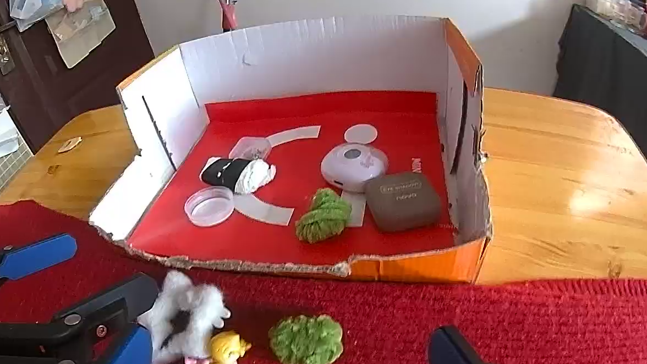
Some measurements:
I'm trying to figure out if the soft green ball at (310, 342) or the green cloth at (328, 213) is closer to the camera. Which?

The soft green ball

